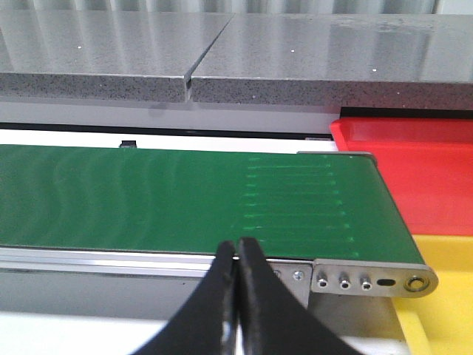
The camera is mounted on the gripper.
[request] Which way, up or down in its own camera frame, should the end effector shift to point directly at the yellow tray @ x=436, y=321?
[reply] Down
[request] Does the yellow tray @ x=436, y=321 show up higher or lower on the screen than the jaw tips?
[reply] Lower
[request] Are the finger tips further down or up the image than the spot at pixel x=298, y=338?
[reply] Up
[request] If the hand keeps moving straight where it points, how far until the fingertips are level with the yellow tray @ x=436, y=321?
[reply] About 5.0 inches
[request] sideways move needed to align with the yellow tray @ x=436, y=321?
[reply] 6.0 inches right
